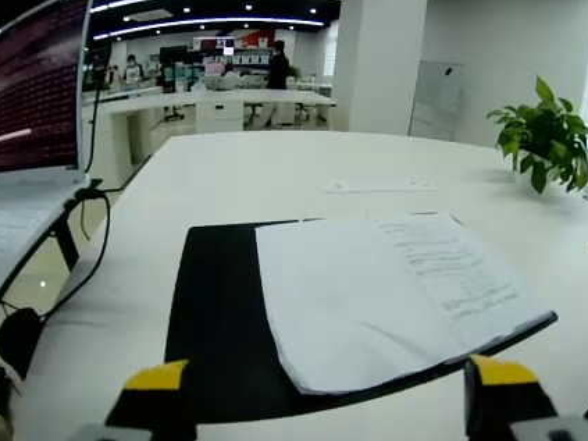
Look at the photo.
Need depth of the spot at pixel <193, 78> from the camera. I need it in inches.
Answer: 202.5
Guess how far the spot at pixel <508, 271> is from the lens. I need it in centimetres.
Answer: 34.8
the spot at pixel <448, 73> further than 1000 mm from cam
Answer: yes
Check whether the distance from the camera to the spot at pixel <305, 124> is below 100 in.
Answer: no
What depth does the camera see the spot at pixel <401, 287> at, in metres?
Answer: 0.333
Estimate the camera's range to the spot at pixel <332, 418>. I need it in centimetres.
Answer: 20.1
